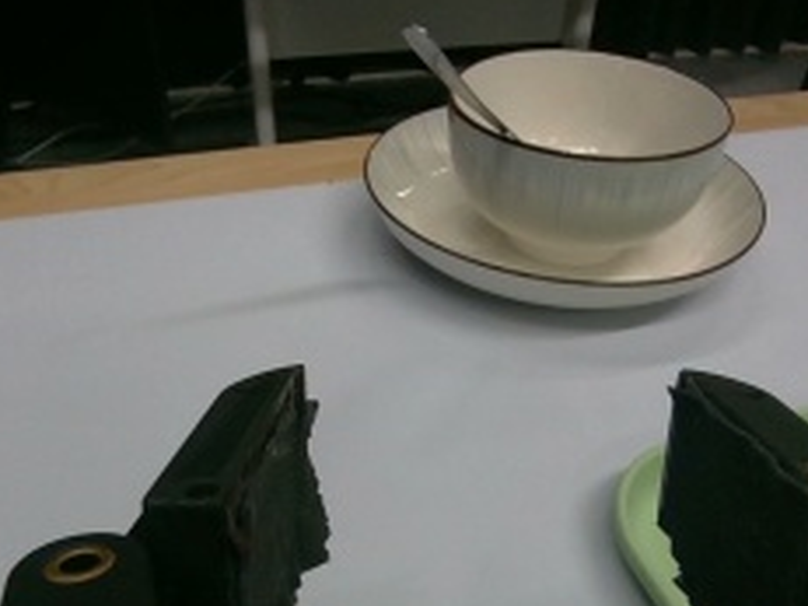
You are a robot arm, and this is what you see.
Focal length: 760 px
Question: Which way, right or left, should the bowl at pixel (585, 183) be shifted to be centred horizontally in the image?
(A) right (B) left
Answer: (B)

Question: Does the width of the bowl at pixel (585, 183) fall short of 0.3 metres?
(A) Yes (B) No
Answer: (A)

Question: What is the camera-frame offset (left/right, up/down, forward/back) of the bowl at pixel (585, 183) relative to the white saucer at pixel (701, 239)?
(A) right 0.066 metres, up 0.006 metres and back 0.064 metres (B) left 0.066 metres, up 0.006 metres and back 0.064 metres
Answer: (B)

